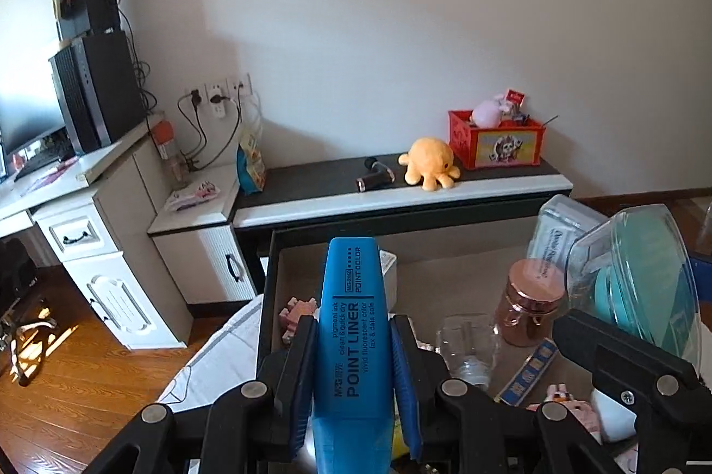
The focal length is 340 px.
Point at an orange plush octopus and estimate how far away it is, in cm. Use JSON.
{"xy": [431, 165], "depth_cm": 101.5}
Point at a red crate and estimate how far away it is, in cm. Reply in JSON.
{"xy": [495, 137], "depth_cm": 106.2}
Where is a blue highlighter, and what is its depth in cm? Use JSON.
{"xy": [354, 333], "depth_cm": 10.8}
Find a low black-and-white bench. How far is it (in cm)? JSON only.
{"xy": [401, 197], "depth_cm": 100.7}
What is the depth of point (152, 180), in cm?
99.8
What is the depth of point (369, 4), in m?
0.953
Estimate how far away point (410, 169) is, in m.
1.063
